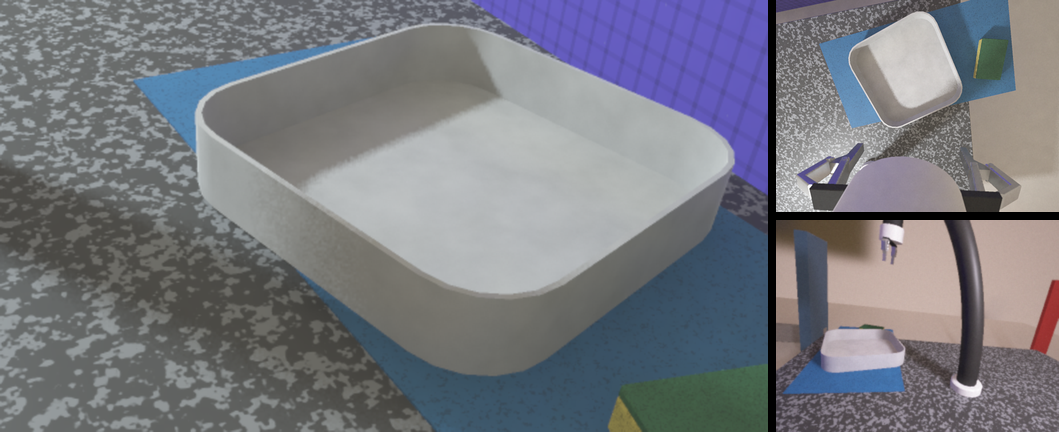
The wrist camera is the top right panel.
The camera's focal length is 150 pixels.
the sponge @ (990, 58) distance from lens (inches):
17.1
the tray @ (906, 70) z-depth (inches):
18.7
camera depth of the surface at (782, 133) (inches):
21.6
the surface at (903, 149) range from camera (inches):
21.7
